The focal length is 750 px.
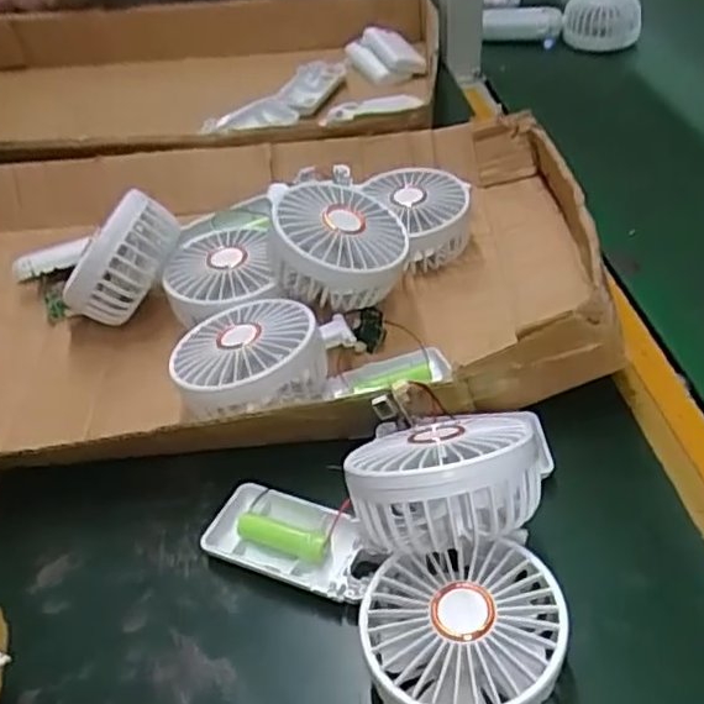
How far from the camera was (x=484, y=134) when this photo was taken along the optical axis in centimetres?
61.6

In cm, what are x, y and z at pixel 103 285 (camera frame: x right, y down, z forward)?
(-15.4, -4.0, 49.6)

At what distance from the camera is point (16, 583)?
394mm

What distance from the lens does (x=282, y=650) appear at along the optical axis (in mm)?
354

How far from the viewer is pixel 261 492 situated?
40.7 centimetres

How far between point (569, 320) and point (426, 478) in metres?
0.142

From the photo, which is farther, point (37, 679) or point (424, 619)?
point (37, 679)

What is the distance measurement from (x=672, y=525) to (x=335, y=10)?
24.69 inches

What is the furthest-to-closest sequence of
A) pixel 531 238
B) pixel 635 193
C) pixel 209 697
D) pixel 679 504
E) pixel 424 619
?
pixel 635 193 → pixel 531 238 → pixel 679 504 → pixel 209 697 → pixel 424 619

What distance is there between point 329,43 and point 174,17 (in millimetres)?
160

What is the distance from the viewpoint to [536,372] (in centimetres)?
40.9

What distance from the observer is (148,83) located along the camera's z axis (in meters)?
0.894

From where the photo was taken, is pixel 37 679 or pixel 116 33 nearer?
pixel 37 679

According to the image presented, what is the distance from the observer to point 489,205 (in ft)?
2.035

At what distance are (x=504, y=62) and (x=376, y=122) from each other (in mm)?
316

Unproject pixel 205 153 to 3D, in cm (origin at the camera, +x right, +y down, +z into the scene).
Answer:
(-11.7, -16.1, 64.7)

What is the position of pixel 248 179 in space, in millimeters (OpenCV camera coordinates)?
(-86, -146, 669)

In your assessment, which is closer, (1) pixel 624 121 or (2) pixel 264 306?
(2) pixel 264 306

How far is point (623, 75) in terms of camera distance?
34.38 inches

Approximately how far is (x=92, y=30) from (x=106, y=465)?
603 mm

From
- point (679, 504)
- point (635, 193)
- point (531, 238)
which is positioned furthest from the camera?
point (635, 193)

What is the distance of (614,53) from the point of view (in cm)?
86.9

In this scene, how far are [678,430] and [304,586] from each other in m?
0.230
